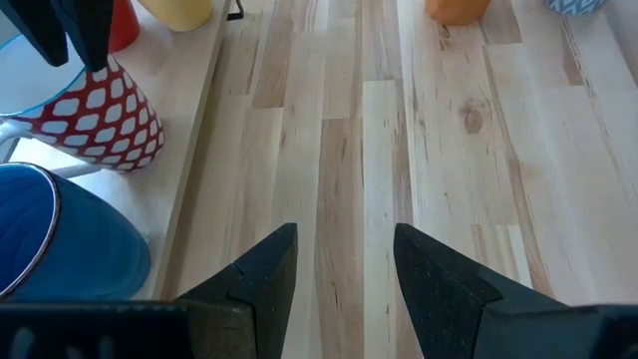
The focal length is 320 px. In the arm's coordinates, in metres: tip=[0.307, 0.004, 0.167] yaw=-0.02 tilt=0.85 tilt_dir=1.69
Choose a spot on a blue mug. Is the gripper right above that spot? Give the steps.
Blue mug: pixel (74, 248)
Going straight down, the gripper lands at: (369, 305)
Gap right in the picture ~ -0.154 m
Gap up in the picture ~ 0.016 m
Picture right, in the arm's axes = (cos(yaw), sin(yaw)) = (cos(-0.02), sin(-0.02)) = (1.000, -0.020)
Picture up, in the arm's axes = (-sin(yaw), cos(yaw)) = (0.020, 1.000)
Move = gap right * picture right + gap up * picture up = -0.154 * (1.000, -0.020) + 0.016 * (0.020, 1.000) = (-0.154, 0.019) m
New position = tip + move = (0.307, 0.004) + (-0.154, 0.019) = (0.153, 0.023) m
Length of the move = sqrt((-0.154)**2 + 0.019**2) = 0.155 m
Lined up (within 0.02 m)? 0.155 >= 0.02, so no
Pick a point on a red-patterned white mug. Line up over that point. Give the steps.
Red-patterned white mug: pixel (83, 110)
Going straight down, the gripper lands at: (369, 305)
Gap right in the picture ~ -0.180 m
Gap up in the picture ~ 0.111 m
Picture right, in the arm's axes = (cos(yaw), sin(yaw)) = (cos(-0.02), sin(-0.02)) = (1.000, -0.020)
Picture up, in the arm's axes = (-sin(yaw), cos(yaw)) = (0.020, 1.000)
Move = gap right * picture right + gap up * picture up = -0.180 * (1.000, -0.020) + 0.111 * (0.020, 1.000) = (-0.178, 0.115) m
New position = tip + move = (0.307, 0.004) + (-0.178, 0.115) = (0.129, 0.119) m
Length of the move = sqrt((-0.178)**2 + 0.115**2) = 0.212 m
Lined up before moving (within 0.02 m)? 0.212 >= 0.02, so no
